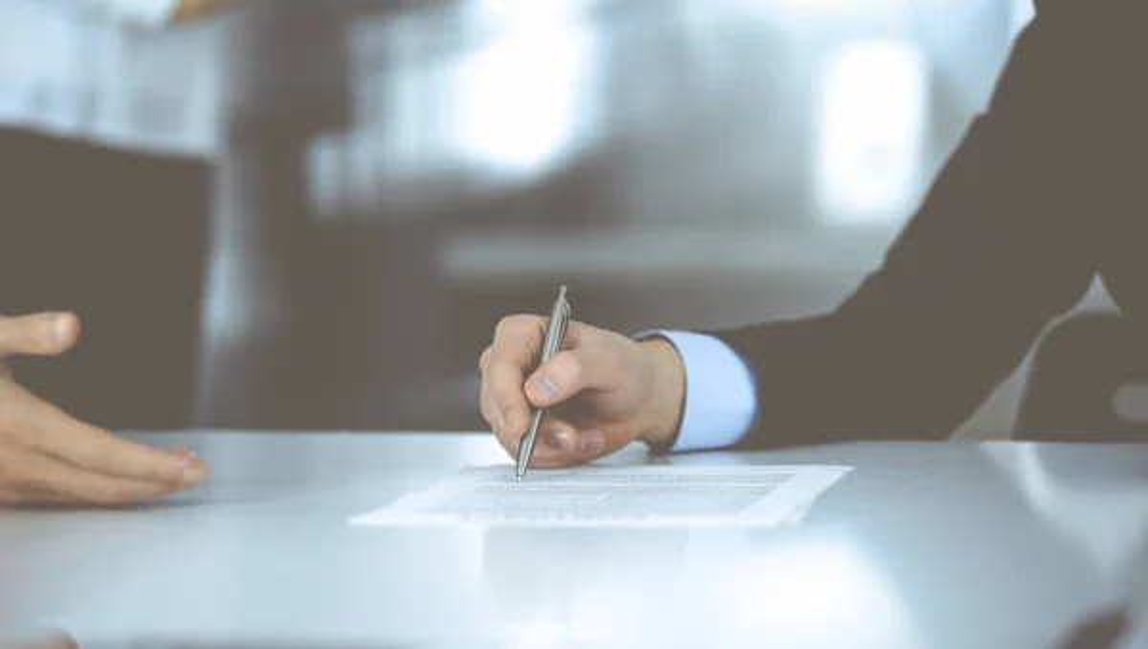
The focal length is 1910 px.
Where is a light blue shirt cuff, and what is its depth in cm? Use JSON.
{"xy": [712, 391], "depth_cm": 142.8}
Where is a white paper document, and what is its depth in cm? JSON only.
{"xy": [615, 496], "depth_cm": 115.2}
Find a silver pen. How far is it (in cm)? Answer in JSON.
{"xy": [546, 355], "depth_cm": 129.2}
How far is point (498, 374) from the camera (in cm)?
125.8
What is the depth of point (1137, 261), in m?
1.602
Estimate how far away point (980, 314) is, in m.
1.629
